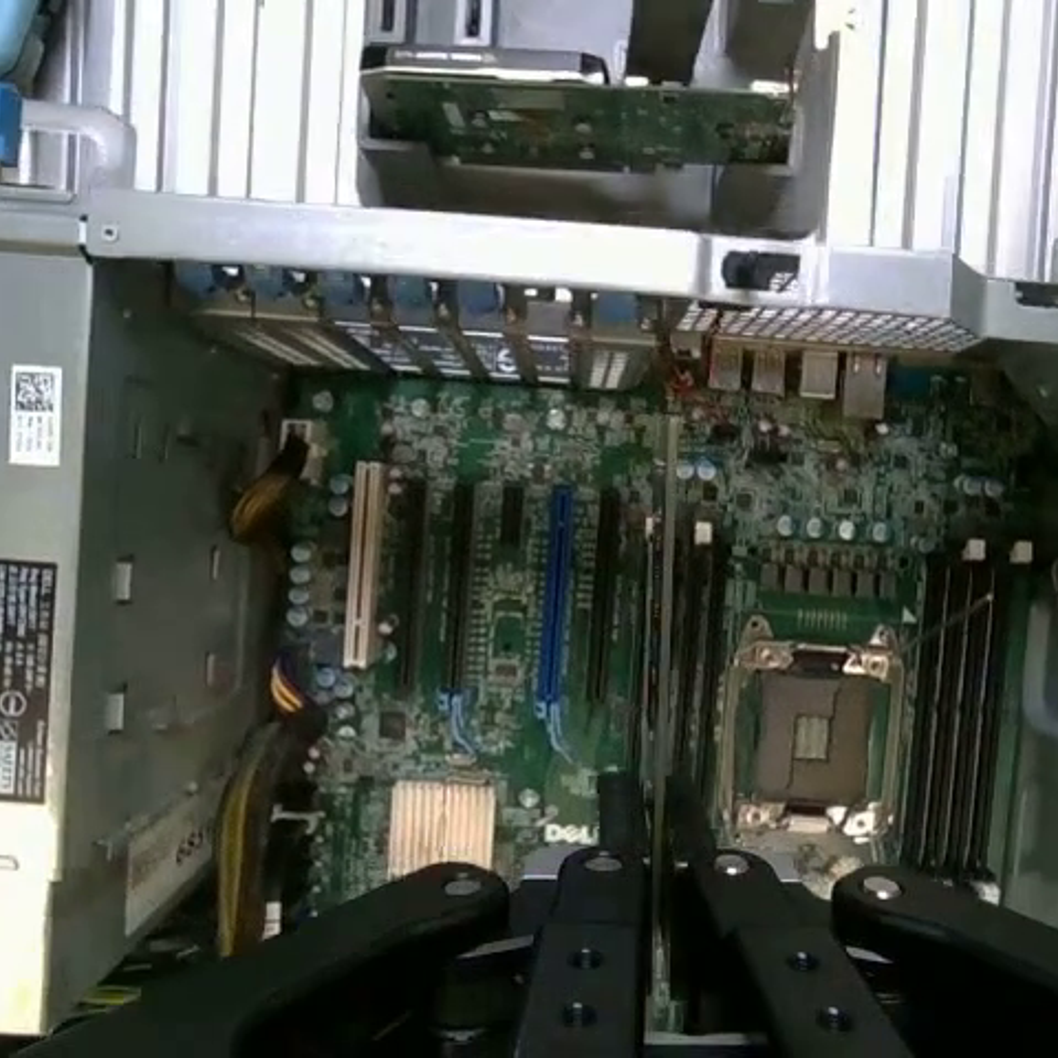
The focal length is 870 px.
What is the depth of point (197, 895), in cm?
32.5
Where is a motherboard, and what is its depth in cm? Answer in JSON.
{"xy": [501, 545], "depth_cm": 37.2}
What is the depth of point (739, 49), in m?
0.376
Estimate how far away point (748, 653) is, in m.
0.373
